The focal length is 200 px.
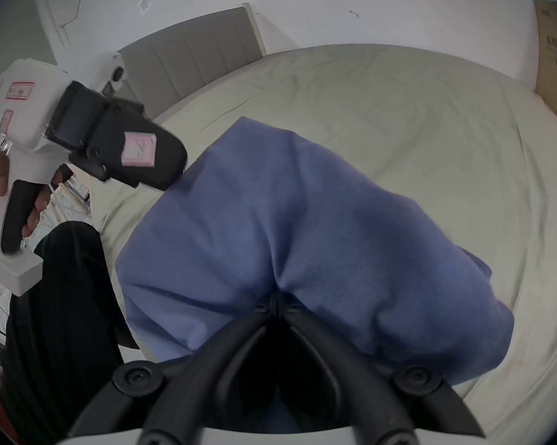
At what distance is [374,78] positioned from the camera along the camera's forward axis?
274mm

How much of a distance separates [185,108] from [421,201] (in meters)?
0.587

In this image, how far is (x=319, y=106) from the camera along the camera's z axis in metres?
0.233

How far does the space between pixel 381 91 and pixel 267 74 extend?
0.359m

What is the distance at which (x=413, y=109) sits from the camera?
0.605 ft

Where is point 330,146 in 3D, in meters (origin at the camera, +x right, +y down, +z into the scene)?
(0.049, -0.072, 0.175)

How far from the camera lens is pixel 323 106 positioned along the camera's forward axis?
230 mm

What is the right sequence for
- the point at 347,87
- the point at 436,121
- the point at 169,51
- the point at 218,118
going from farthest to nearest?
1. the point at 169,51
2. the point at 218,118
3. the point at 347,87
4. the point at 436,121

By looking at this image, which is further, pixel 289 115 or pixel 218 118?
pixel 218 118

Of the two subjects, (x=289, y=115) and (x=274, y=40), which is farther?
(x=274, y=40)

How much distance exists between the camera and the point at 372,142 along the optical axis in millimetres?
164

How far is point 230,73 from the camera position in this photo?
724 millimetres

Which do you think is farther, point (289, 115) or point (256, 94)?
point (256, 94)

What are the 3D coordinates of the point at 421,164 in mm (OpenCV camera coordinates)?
(120, -47, 134)

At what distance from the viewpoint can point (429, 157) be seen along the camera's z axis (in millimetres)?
136

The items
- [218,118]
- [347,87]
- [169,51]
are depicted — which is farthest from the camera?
[169,51]

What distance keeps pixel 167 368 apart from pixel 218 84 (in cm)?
76.8

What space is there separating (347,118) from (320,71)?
26.6 cm

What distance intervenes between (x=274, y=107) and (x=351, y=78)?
17.3cm

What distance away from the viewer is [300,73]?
0.375 m

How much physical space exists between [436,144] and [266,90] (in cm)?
32.7

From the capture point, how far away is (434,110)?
0.176 meters

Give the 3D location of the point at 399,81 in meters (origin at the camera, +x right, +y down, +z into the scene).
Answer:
(0.216, -0.246, 0.249)
